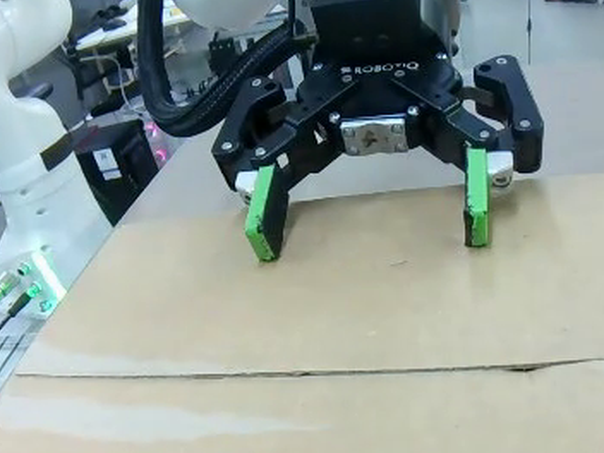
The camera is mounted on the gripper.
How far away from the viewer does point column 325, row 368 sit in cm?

22.1

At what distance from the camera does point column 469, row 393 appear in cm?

18.8

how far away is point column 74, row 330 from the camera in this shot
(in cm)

28.3

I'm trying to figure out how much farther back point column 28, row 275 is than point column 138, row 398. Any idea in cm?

49.9

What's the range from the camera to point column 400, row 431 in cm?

17.1

